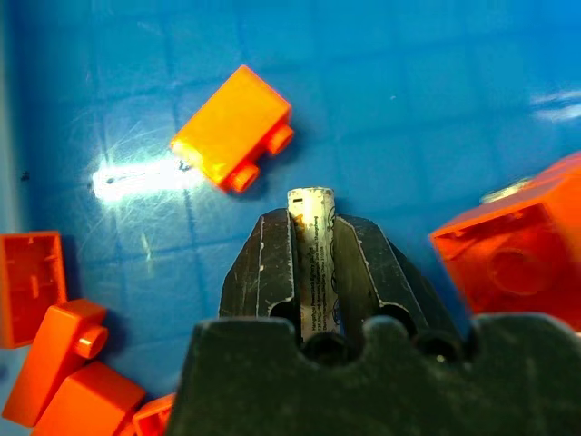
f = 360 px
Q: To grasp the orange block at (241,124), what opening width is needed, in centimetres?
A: 2.1
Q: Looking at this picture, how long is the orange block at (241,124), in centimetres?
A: 3.0
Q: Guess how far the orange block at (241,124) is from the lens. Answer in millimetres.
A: 100
